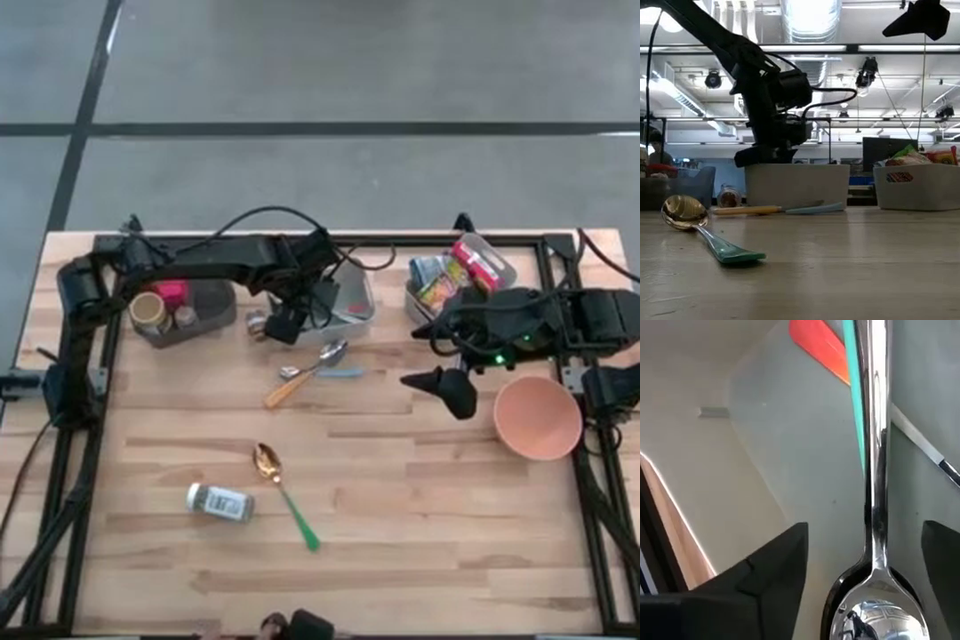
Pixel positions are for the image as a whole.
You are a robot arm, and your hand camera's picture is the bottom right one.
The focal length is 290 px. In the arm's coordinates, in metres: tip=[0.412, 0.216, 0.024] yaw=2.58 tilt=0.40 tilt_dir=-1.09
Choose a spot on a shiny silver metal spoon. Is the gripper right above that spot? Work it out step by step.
Shiny silver metal spoon: at (870, 498)
Going straight down, the gripper lands at: (868, 530)
Gap right in the picture ≈ 0.001 m
Gap up in the picture ≈ 0.012 m
Picture right, in the arm's axes = (cos(yaw), sin(yaw)) = (cos(2.58), sin(2.58)) = (-0.846, 0.533)
Picture up, in the arm's axes = (-sin(yaw), cos(yaw)) = (-0.533, -0.846)
Move = gap right · picture right + gap up · picture up = 0.001 · (-0.846, 0.533) + 0.012 · (-0.533, -0.846) = (-0.007, -0.010) m
Target = tip + move = (0.412, 0.216) + (-0.007, -0.010) = (0.405, 0.206) m
Distance to move = √((-0.007)² + (-0.010)²) = 0.012 m
Lined up (within 0.02 m)? 0.012 < 0.02, so yes
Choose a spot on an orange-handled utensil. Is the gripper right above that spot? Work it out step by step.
Orange-handled utensil: at (819, 341)
Going straight down, the gripper lands at: (868, 530)
Gap right in the picture ≈ -0.030 m
Gap up in the picture ≈ 0.079 m
Picture right, in the arm's axes = (cos(yaw), sin(yaw)) = (cos(2.58), sin(2.58)) = (-0.846, 0.533)
Picture up, in the arm's axes = (-sin(yaw), cos(yaw)) = (-0.533, -0.846)
Move = gap right · picture right + gap up · picture up = -0.030 · (-0.846, 0.533) + 0.079 · (-0.533, -0.846) = (-0.017, -0.083) m
Target = tip + move = (0.412, 0.216) + (-0.017, -0.083) = (0.395, 0.133) m
Distance to move = √((-0.017)² + (-0.083)²) = 0.085 m
Lined up (within 0.02 m)? 0.085 ≥ 0.02, so no
